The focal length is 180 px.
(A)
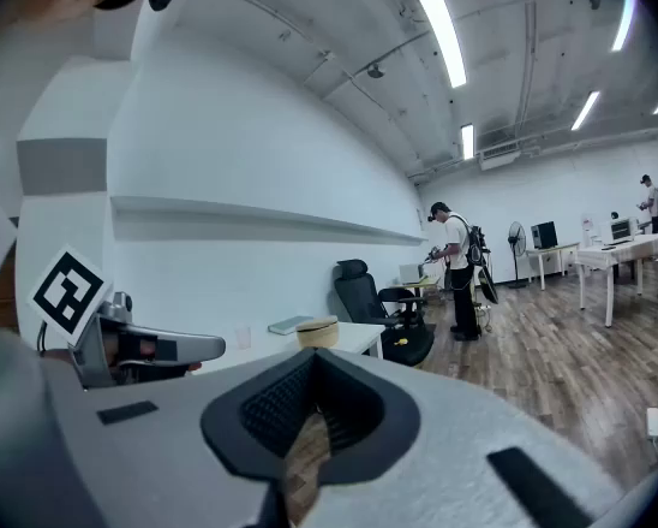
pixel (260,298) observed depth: 1064 mm.
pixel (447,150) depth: 3455 mm.
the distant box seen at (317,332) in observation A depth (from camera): 737 mm.
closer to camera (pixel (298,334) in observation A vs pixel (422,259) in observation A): Pixel (298,334) in observation A.
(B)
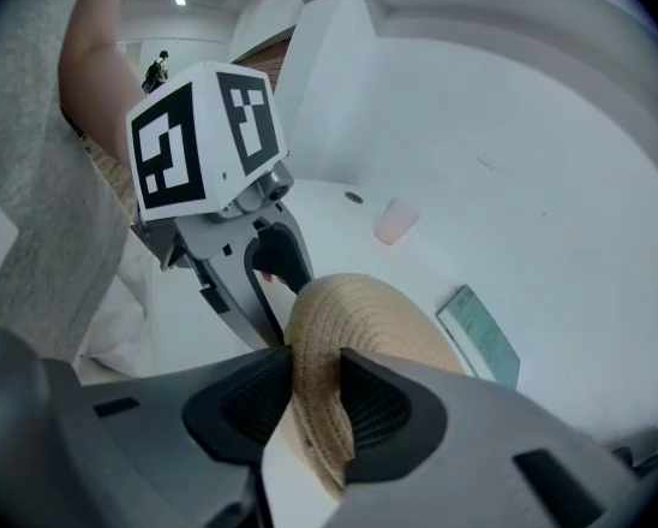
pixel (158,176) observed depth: 57 mm.
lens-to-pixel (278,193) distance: 120 mm.
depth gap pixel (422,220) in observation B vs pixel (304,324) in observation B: 381 mm.
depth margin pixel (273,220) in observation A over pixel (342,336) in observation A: 365 mm.
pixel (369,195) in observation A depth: 2150 mm.
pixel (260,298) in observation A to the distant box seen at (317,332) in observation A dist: 507 mm.
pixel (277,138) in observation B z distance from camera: 103 mm.
